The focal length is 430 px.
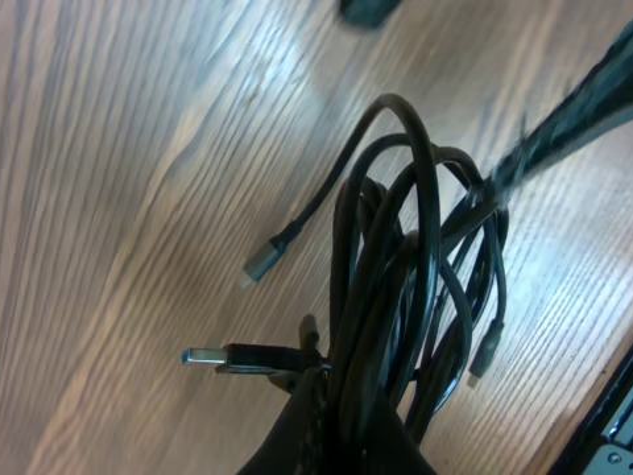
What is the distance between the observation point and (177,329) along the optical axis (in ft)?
0.958

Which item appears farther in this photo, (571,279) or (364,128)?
(571,279)

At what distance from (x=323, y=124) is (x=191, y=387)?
199 mm

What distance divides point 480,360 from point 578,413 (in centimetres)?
10.3

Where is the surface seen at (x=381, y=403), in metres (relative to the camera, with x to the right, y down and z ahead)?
(0.012, 0.029, 0.074)

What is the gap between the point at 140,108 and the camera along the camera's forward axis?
0.855 feet

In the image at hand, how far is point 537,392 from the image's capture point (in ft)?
1.057

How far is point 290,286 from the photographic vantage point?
290 millimetres

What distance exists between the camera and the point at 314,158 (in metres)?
0.273

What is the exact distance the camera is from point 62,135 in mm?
262

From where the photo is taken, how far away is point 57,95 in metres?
0.257

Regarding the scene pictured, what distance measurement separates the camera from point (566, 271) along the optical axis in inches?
11.86

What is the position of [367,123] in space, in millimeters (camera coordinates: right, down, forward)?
(32, -71, 267)

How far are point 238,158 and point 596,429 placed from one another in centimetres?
34.1

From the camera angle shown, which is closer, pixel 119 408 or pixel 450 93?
pixel 450 93

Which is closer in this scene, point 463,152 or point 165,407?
point 463,152

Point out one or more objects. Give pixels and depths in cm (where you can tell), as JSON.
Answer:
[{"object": "flat metal-tipped plug", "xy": [206, 356]}, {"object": "small grey-tipped plug", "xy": [261, 261], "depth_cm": 28.5}]

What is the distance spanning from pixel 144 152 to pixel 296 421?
0.776 ft
